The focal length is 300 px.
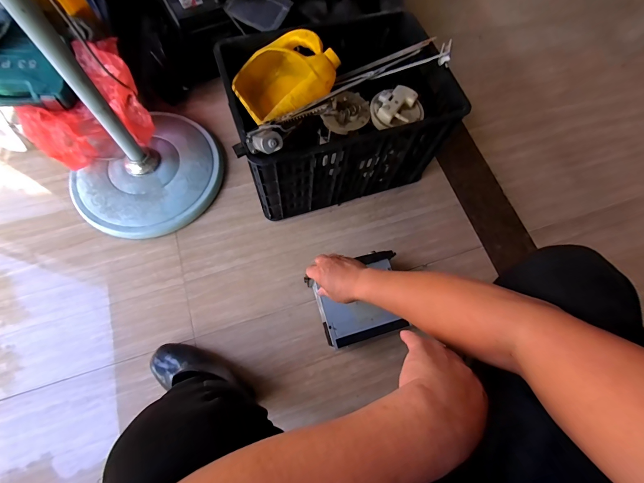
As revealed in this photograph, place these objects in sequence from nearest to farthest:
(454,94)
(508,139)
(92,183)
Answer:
(454,94), (92,183), (508,139)

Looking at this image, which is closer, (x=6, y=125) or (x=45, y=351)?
(x=45, y=351)

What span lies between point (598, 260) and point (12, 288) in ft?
3.891

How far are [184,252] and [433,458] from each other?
29.07 inches

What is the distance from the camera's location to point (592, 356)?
0.229 meters

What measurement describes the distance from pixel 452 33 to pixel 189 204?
1.101m

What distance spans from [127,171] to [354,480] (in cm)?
89.4

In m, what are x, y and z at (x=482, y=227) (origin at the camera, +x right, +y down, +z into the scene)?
(0.470, -0.041, 0.874)

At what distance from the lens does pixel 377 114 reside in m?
0.655

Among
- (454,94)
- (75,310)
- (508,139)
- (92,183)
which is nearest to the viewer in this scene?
(454,94)

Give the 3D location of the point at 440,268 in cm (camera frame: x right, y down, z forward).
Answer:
(32.6, 7.4, 82.2)

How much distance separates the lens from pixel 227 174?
34.70 inches

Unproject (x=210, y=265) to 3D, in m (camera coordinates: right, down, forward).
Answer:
(-0.292, 0.064, 0.779)

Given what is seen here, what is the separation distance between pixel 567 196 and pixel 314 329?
35.87 inches

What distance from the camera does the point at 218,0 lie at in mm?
825

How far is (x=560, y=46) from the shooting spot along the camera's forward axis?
133.8cm

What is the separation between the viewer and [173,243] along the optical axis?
0.791 metres

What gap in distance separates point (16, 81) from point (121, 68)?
0.255m

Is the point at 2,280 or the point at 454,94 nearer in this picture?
the point at 454,94

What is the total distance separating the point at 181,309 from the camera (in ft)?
2.413

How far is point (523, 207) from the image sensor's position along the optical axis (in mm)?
983

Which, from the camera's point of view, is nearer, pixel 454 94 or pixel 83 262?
pixel 454 94

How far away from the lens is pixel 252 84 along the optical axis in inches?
29.54
